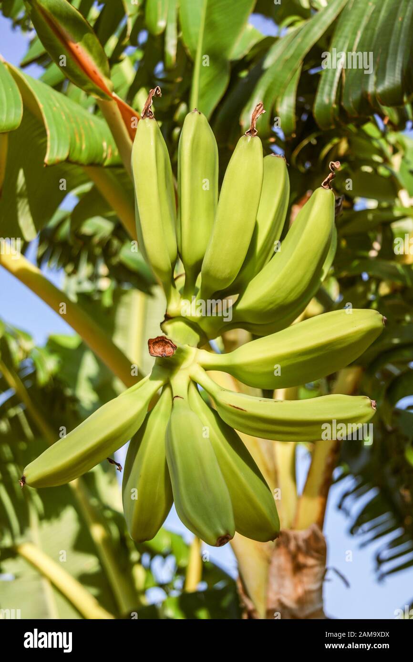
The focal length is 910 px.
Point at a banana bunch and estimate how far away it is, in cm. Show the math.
Pixel: (263, 306)
Endpoints: (190, 528), (259, 105)
Size in the image = sqrt((259 - 190)**2 + (528 - 105)**2) = 429 px
Physical size ~ 32.7 cm
Depth = focal length * physical size / size in the image = 910 * 32.7 / 429 = 69.4 cm
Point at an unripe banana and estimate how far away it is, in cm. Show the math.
Pixel: (155, 198)
Endpoints: (151, 91), (167, 297)
Size in the image = sqrt((167 - 151)**2 + (297 - 91)**2) = 207 px
Physical size ~ 16.2 cm
Depth = focal length * physical size / size in the image = 910 * 16.2 / 207 = 71.2 cm
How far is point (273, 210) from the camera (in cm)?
74.2
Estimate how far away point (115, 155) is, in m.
0.91
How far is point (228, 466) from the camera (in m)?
0.69
